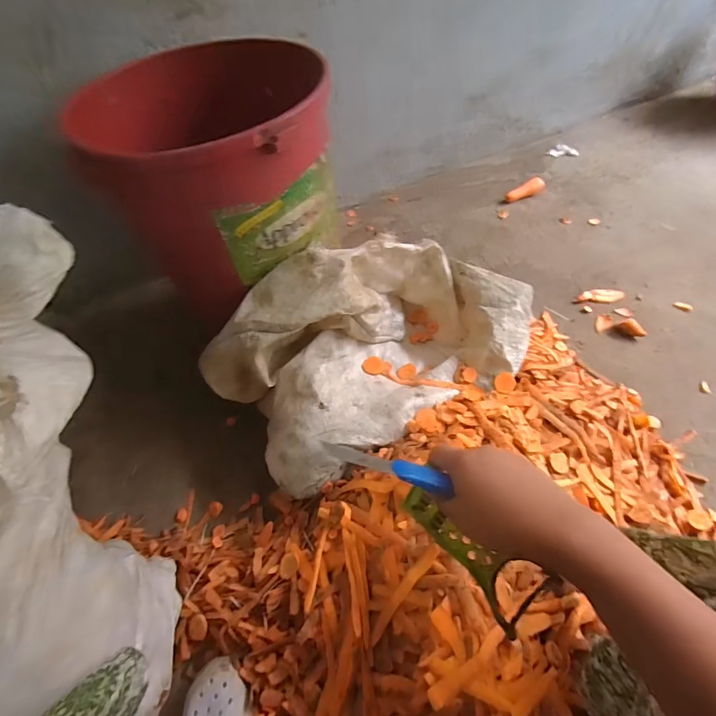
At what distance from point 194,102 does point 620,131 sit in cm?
151.6

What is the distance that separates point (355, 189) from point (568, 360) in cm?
80.7

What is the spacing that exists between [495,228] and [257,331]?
2.828 ft

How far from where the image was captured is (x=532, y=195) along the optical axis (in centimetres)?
129.1

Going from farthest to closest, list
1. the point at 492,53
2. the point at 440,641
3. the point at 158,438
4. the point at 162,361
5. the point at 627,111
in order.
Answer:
the point at 627,111 → the point at 492,53 → the point at 162,361 → the point at 158,438 → the point at 440,641

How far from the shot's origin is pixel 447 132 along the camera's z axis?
4.442ft

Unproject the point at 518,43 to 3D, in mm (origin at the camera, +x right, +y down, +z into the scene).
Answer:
(498, -973, 1286)

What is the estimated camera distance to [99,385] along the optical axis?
3.305 ft

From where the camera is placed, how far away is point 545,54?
1.35m

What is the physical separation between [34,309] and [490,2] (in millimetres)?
1388

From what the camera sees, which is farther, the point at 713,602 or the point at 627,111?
the point at 627,111

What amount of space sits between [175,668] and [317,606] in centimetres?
25.5

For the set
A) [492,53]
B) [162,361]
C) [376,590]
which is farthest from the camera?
[492,53]

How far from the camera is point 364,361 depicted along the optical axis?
809mm

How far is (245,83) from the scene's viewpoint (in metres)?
0.84

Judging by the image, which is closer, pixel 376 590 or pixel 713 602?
pixel 713 602

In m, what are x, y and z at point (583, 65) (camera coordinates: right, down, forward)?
(0.779, -1.012, 1.437)

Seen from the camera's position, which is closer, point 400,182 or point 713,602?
point 713,602

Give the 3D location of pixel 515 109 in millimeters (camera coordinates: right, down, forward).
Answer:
(535, -846, 1413)

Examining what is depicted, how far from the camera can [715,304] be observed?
1015mm

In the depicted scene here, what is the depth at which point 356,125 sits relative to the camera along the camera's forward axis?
3.915 feet

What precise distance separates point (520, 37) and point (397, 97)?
1.490 ft

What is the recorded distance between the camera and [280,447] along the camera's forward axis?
71.4cm
